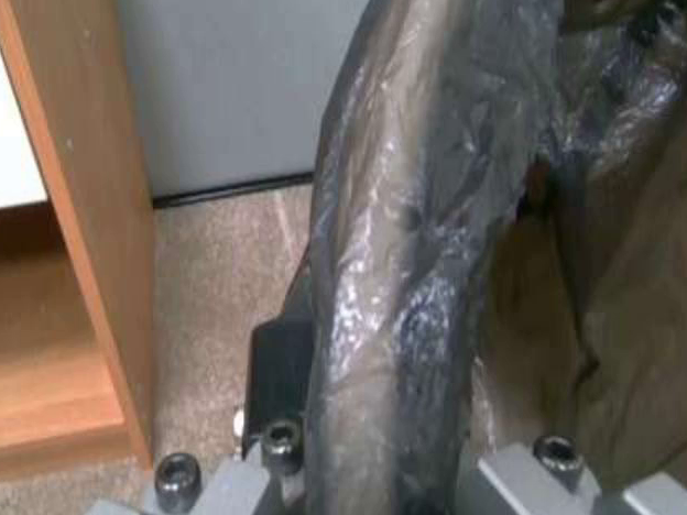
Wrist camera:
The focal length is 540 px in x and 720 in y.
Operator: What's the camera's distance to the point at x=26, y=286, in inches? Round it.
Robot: It's about 23 inches away.
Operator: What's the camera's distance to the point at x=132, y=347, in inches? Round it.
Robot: It's about 19 inches away.
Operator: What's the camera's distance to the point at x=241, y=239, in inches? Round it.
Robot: It's about 28 inches away.
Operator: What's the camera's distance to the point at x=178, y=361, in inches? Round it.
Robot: It's about 24 inches away.
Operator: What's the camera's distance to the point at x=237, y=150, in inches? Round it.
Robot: It's about 28 inches away.
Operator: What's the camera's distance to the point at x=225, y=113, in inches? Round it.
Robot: It's about 27 inches away.
